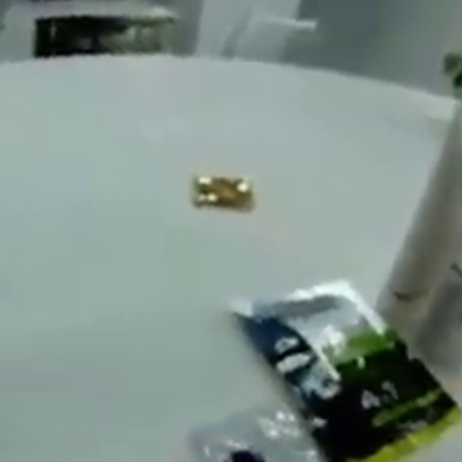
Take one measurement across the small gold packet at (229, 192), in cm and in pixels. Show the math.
Physical span ≈ 6.7 cm
Edges: (192, 190), (252, 194)
Apparent span = √((252 − 192)² + (194 − 190)²) = 60 px
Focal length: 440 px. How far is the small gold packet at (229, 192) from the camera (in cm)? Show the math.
Distance = focal length × physical span ÷ apparent span = 440 × 6.7 ÷ 60 = 49.1 cm
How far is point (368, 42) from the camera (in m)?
2.948
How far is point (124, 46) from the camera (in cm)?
295.7
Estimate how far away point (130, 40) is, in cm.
294.7
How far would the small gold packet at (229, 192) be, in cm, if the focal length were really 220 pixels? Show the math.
Distance = focal length × physical span ÷ apparent span = 220 × 6.7 ÷ 60 = 24.6 cm
